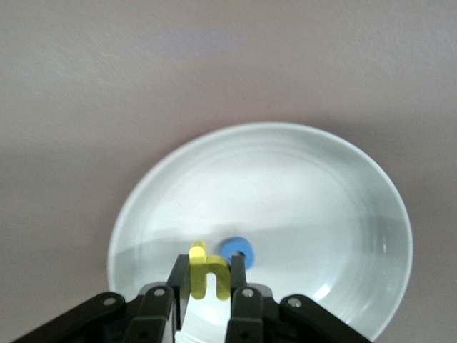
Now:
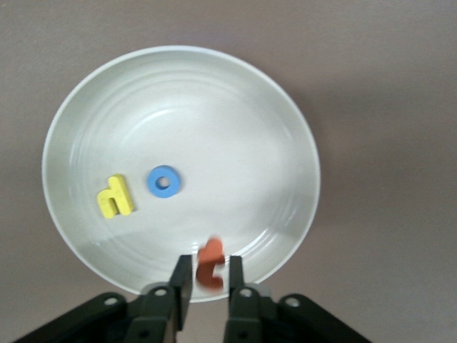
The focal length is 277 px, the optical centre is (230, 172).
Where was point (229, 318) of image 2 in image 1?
on the gripper
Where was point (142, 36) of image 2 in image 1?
[243, 101]
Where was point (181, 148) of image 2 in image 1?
[263, 221]
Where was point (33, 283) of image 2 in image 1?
out of view
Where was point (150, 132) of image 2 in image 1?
[233, 202]
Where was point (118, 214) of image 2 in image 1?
hidden
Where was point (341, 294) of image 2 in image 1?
out of view
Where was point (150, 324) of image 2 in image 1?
on the gripper
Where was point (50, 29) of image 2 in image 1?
[146, 82]
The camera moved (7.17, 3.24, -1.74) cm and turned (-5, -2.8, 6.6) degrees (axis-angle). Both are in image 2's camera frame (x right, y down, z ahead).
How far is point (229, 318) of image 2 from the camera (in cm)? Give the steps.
Same point in image 1: it moves with the camera, so can't triangulate
Estimated depth: about 9.7 cm
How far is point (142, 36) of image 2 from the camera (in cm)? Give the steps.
Same point in image 1: (243, 101)
Lens distortion: small
Without the rotation = (243, 101) rotated by (5, 2.8, -6.6) degrees = (247, 73)
Parallax in x = 247 - 142 = 105 px
Pixels from centre = 247 - 230 = 17 px
Depth = (focal length * move right - pixels from centre * move ahead) / parallax = (277 * 7.17 - 17 * (-1.74)) / 105 = (1986.09 - (-29.58)) / 105 = 2015.67 / 105 = 19.2 cm
